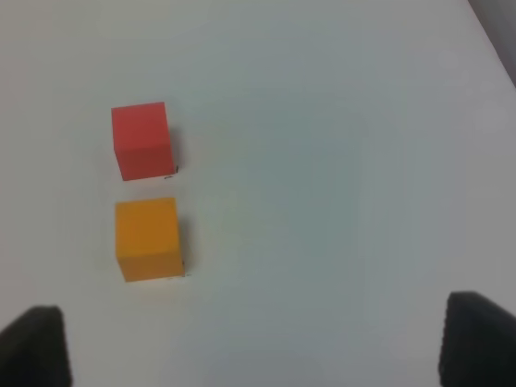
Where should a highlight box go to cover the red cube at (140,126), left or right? Left
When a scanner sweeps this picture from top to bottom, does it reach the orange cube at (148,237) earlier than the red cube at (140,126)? No
